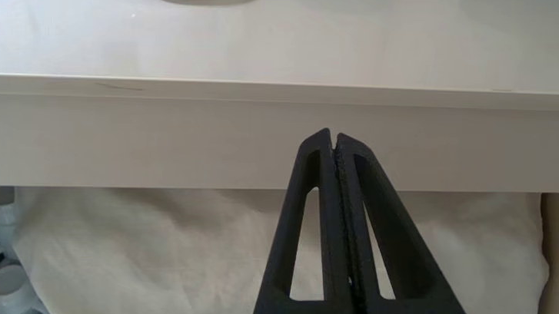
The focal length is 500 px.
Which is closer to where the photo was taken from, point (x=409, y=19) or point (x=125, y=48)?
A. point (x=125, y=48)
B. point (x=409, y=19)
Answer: A
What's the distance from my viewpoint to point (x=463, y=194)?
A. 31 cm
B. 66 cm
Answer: B
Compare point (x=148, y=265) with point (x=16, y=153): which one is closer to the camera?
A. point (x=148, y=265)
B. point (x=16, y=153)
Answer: B
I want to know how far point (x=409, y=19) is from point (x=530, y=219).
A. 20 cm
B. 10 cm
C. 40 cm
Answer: C
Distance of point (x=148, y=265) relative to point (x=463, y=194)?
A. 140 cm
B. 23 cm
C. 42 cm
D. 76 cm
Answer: C
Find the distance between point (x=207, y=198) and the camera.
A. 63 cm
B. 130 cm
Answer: A
